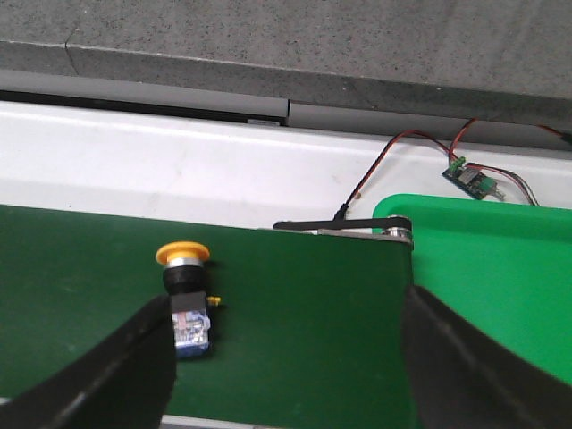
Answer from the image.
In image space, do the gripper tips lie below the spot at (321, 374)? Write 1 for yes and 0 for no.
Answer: 0.
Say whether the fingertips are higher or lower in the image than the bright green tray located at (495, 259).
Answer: In the image, the fingertips appear lower than the bright green tray located at (495, 259).
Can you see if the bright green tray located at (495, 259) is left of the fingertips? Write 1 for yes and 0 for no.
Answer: 0
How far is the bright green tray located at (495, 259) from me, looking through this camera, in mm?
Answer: About 419 mm from the camera.
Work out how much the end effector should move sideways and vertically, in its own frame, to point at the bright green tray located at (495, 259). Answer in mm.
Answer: It's 199 mm to the right and 125 mm down.
